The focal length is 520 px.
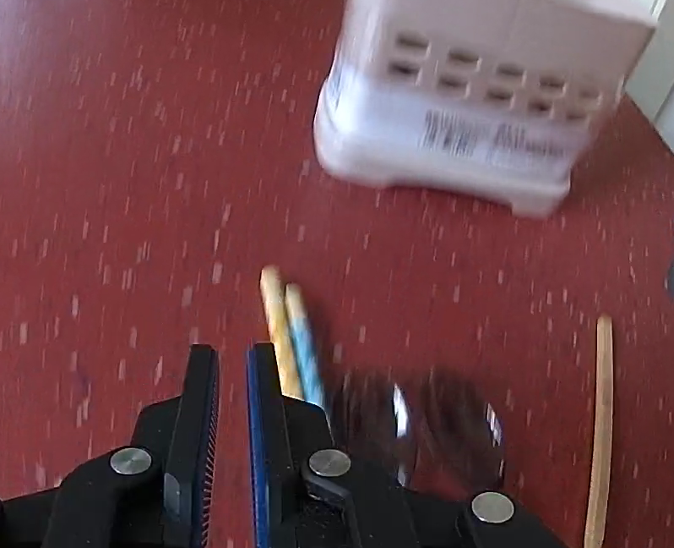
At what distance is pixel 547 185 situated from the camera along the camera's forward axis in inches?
11.11

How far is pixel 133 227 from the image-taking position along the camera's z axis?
22.4 cm

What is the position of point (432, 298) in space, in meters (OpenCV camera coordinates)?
(0.044, 0.011, 0.240)

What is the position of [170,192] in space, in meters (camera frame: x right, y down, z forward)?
(-0.081, -0.039, 0.242)

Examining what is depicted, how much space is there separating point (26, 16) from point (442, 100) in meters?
0.329

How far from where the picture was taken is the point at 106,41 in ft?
1.036

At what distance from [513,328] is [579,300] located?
54mm

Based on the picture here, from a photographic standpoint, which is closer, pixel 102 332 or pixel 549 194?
pixel 102 332

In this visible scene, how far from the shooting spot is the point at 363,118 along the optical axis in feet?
0.827

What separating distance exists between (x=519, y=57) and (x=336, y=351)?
0.504ft

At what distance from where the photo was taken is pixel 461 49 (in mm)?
215

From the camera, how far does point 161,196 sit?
9.42 inches

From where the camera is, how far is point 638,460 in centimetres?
21.0

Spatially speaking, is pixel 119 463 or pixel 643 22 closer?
pixel 119 463

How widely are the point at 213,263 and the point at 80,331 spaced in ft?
0.213

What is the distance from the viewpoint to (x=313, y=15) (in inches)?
15.82

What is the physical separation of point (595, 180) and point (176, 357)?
0.305 meters

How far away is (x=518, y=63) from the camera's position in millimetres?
218

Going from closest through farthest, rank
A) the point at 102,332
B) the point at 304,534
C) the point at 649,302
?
the point at 304,534
the point at 102,332
the point at 649,302

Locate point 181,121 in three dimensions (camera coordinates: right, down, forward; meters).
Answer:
(-0.087, -0.086, 0.276)

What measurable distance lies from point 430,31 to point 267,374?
0.564 feet

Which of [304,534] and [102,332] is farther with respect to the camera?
[102,332]

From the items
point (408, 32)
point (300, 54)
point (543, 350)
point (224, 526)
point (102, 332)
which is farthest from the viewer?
point (300, 54)
